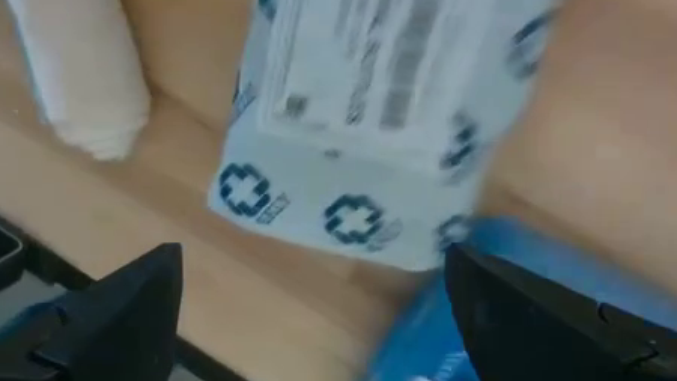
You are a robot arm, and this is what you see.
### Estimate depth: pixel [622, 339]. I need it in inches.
roughly 2.7 inches

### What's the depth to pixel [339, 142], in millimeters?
roughly 194 millimeters

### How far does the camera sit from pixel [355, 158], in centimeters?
roughly 19.7 centimeters

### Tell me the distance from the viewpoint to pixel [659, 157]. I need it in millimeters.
roughly 217 millimeters

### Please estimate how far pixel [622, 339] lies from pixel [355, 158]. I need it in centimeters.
roughly 13.5 centimeters

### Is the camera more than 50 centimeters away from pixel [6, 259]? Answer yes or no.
no

